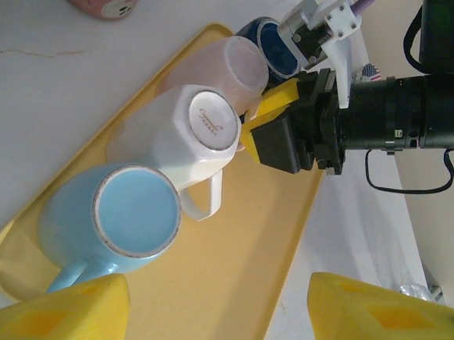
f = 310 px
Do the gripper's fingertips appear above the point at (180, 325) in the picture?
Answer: yes
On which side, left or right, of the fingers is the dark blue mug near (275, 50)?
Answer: right
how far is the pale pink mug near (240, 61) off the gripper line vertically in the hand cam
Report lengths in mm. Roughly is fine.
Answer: 45 up
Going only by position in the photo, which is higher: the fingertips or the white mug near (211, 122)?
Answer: the white mug near (211, 122)
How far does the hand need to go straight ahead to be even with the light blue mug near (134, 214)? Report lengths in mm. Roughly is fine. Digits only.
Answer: 86
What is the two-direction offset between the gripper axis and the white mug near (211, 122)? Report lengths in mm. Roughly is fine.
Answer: 4 to the left, 9 up
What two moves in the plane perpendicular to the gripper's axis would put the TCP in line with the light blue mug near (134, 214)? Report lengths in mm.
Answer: 49 to the left, 29 down
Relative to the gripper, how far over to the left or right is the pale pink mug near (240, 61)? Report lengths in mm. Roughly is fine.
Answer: 21 to the right
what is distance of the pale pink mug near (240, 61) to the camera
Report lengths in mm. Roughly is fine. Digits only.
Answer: 270
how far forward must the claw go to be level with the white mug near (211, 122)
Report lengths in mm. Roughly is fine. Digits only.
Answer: 151
